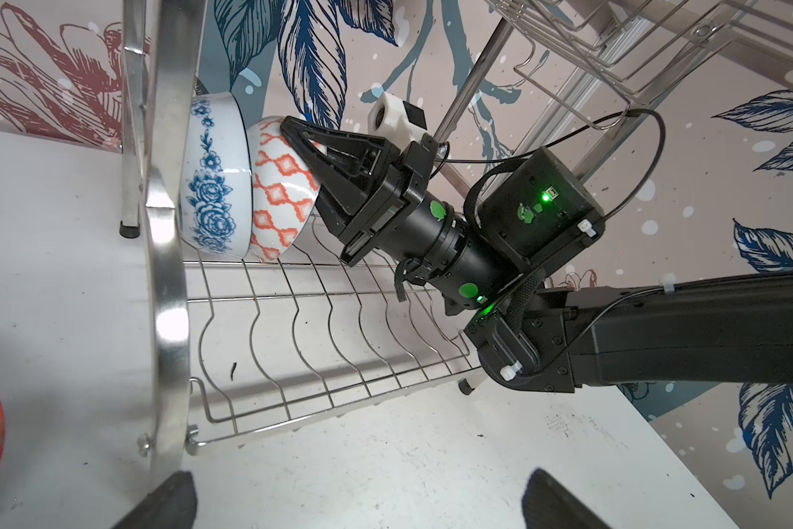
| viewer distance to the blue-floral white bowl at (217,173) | 215 mm |
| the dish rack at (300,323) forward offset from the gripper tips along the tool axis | 231 mm |
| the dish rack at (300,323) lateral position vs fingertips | 53 mm to the left |
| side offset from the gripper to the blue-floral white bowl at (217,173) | 86 mm to the left |
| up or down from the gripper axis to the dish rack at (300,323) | down |
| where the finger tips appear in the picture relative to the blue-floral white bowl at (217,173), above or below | below |
